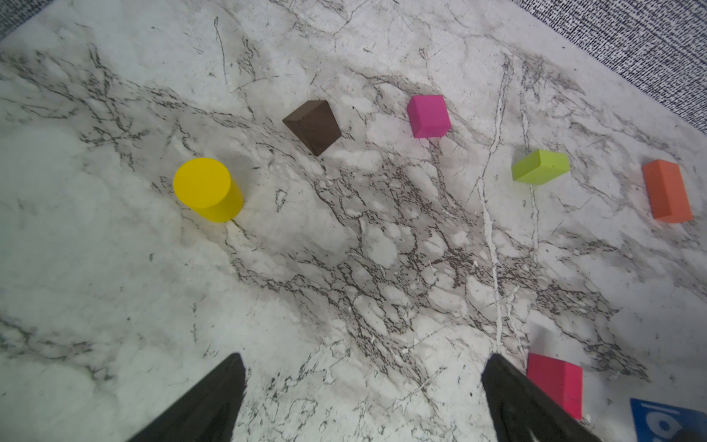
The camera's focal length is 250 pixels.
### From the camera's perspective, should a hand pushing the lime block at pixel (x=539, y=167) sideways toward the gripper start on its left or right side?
right

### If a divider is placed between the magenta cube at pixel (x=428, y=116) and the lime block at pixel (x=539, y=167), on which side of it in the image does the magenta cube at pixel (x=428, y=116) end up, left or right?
left

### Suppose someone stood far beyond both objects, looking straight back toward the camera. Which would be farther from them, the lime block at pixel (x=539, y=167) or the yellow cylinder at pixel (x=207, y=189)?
the yellow cylinder

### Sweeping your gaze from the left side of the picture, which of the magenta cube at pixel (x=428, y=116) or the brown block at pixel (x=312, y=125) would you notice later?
the magenta cube

